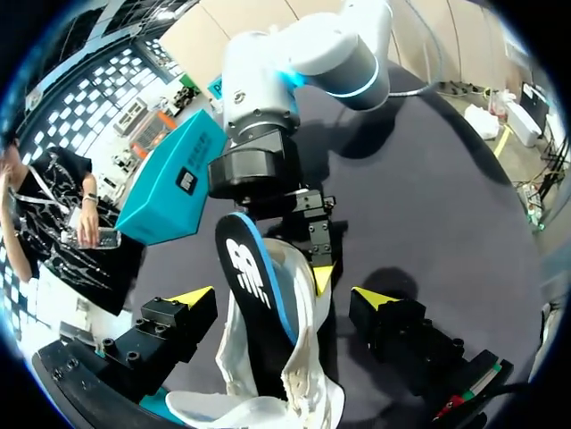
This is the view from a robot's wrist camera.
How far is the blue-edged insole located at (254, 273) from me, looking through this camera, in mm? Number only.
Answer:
136
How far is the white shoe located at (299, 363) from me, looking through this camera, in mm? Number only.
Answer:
103
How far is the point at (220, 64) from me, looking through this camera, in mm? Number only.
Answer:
1548
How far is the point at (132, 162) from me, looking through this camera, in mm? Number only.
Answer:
5662
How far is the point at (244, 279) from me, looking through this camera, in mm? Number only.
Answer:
145
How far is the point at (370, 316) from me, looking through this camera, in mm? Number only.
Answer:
73
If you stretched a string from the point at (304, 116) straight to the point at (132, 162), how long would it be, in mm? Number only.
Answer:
8437
